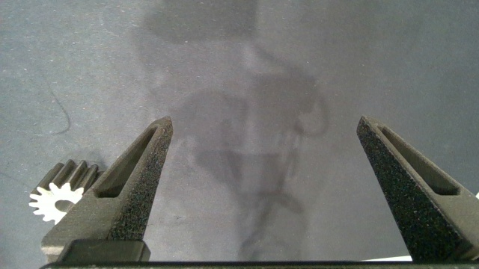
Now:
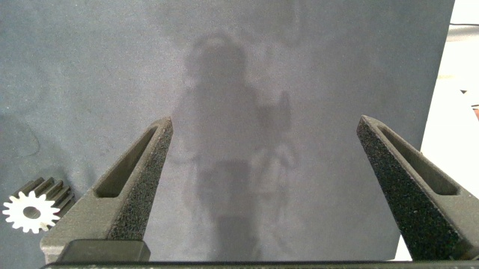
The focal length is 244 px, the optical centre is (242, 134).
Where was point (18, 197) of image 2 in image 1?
[48, 189]
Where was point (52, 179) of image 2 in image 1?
[84, 164]
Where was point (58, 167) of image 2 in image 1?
[93, 149]
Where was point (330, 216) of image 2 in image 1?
[386, 216]
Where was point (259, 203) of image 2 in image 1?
[319, 201]
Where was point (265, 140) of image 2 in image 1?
[348, 137]
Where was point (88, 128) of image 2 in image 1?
[136, 105]
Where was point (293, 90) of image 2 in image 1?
[402, 80]
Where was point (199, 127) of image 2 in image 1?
[277, 115]
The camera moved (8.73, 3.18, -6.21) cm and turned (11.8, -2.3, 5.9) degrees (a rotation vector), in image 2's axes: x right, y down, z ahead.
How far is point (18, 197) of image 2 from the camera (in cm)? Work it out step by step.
In image 1: (48, 189)
Lens distortion: small
With the camera's turn undone = (48, 189) rotated by (-11.8, 2.3, -5.9) degrees = (59, 263)
Parallax in y = 263 - 197 = 66 px
Pixels from centre = 263 - 134 = 129 px
Depth = (focal length × move down - pixels from centre × move ahead) / parallax = (244 × 3.18 - 129 × (-6.21)) / 66 = (775.92 - (-801.09)) / 66 = 1577.01 / 66 = 23.9 cm
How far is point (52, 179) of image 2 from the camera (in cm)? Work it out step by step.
In image 1: (84, 164)
Lens distortion: small
With the camera's turn undone = (84, 164) rotated by (-11.8, 2.3, -5.9) degrees = (96, 232)
Parallax in y = 232 - 179 = 53 px
Pixels from centre = 232 - 134 = 98 px
Depth = (focal length × move down - pixels from centre × move ahead) / parallax = (244 × 3.18 - 98 × (-6.21)) / 53 = (775.92 - (-608.58)) / 53 = 1384.5 / 53 = 26.1 cm
